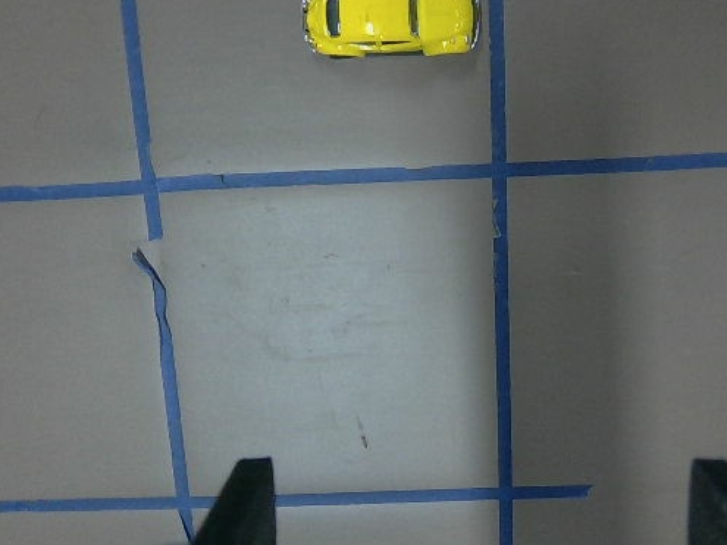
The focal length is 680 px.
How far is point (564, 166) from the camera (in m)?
0.465
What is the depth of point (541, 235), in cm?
47.3
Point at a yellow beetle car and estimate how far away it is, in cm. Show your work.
Pixel: (353, 16)
Edge pixels: (303, 18), (479, 14)
Apparent size = √((479 - 303)² + (18 - 14)²) = 176 px
True size ≈ 11.2 cm
Distance = focal length · true size / apparent size = 680 · 11.2 / 176 = 43.3 cm
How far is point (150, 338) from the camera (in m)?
0.490
